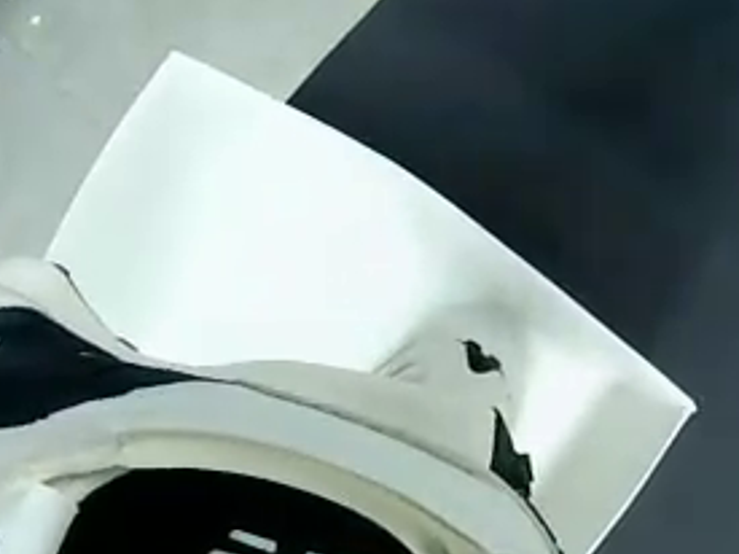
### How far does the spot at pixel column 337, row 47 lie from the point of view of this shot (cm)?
~41.0 cm

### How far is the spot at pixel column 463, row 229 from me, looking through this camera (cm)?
~22.2 cm

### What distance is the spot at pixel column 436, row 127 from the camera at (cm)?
~38.1 cm

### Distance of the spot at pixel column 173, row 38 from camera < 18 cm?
no

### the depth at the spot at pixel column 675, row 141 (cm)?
~34.3 cm

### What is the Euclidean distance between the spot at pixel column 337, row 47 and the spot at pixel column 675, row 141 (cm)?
~25.6 cm

